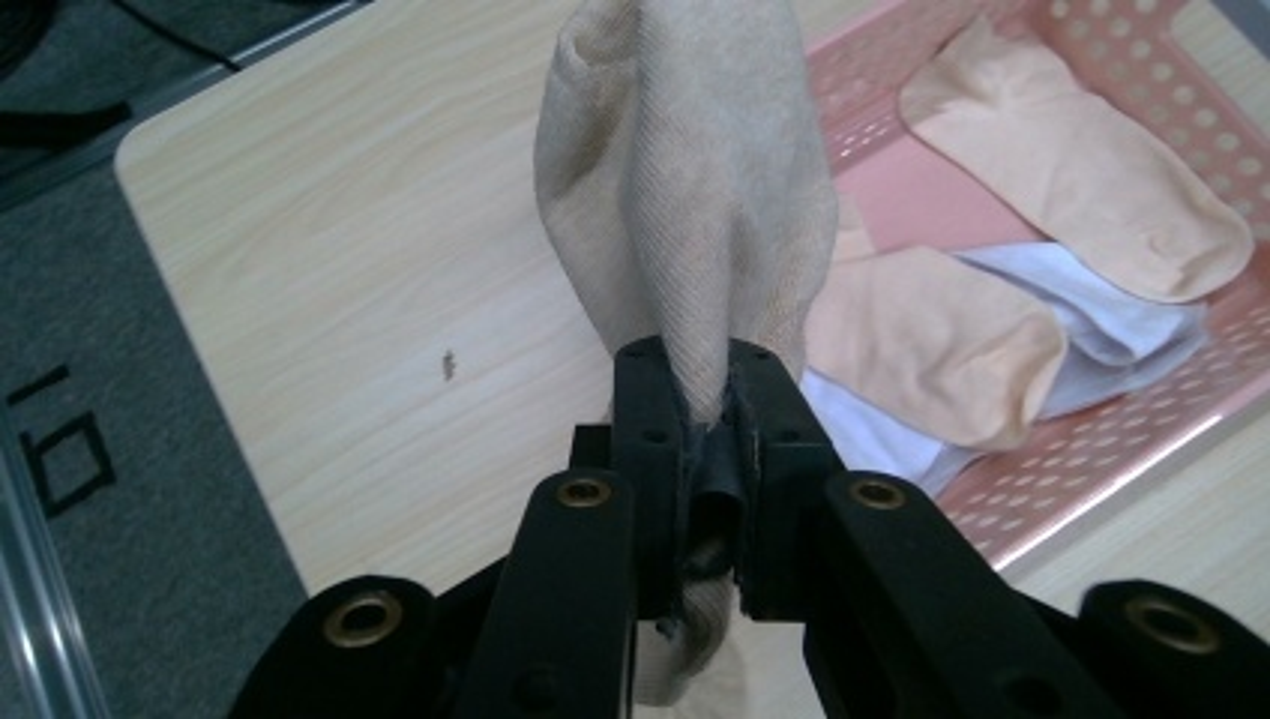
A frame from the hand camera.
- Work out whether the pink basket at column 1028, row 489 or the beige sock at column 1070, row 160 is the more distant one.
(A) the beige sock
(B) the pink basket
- A
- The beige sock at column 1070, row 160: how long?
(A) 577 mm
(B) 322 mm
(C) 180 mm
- C
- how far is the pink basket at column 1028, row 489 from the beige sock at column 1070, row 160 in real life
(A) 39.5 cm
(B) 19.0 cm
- B
